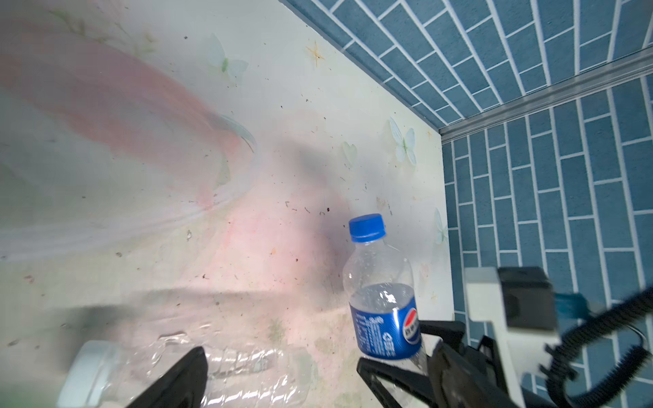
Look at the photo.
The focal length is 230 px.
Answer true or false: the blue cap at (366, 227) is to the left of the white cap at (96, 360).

False.

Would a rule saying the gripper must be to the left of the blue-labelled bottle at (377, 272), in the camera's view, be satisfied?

Yes.

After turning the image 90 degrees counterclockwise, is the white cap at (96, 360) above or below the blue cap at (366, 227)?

Below.

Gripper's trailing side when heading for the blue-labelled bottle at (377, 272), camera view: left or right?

Left.

